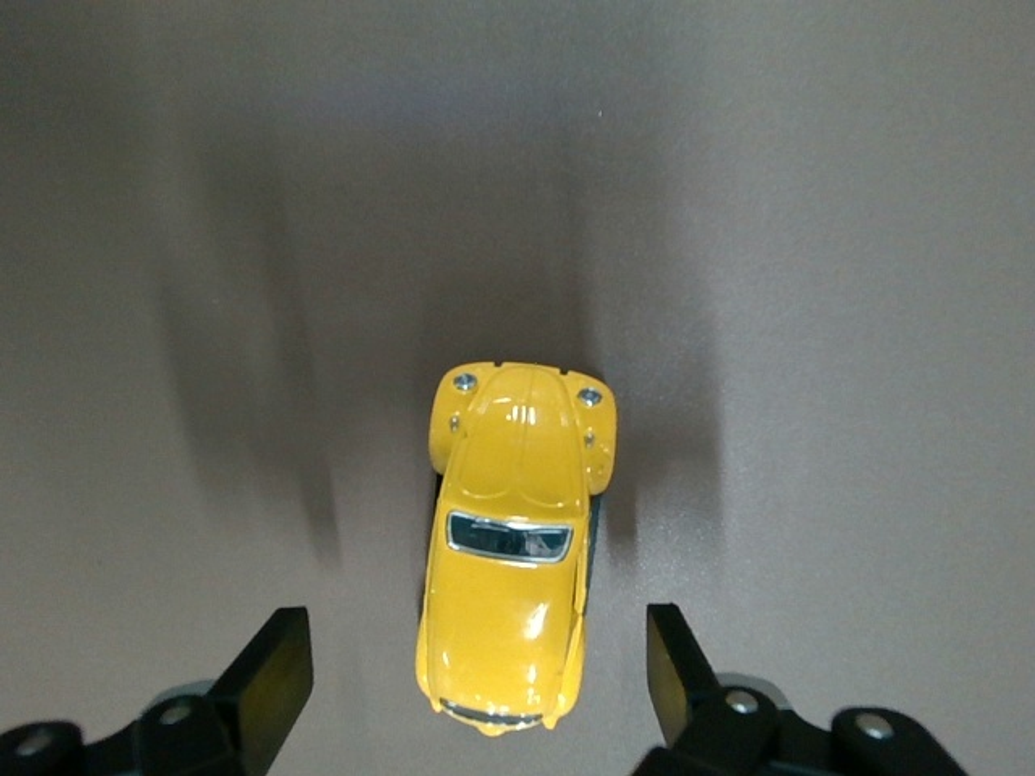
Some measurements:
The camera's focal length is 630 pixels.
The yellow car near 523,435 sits 13.3 centimetres from the camera.
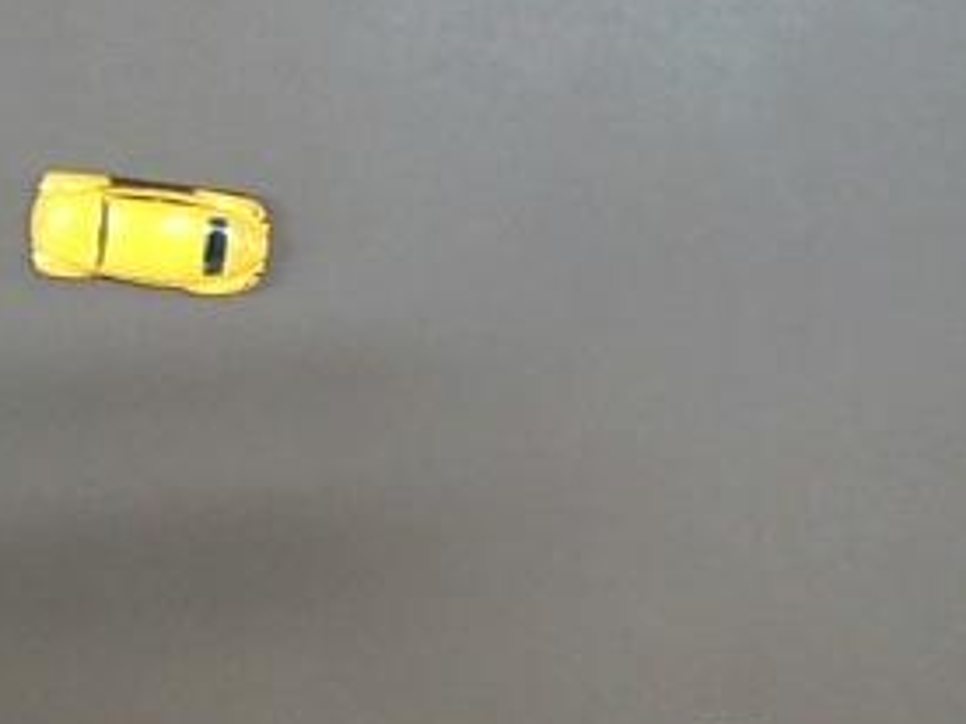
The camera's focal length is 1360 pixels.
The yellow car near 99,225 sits 57.8 centimetres from the camera.
